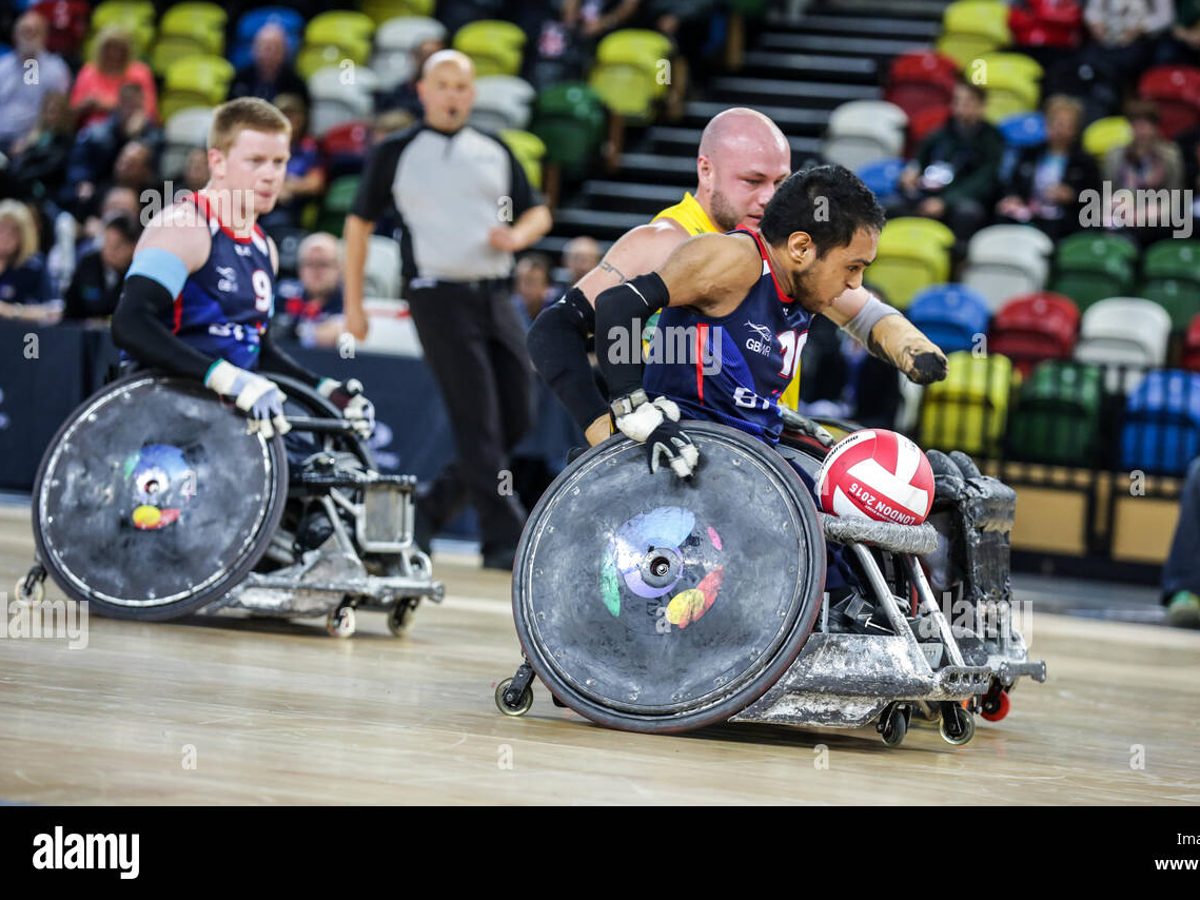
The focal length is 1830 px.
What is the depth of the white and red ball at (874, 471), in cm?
424.6
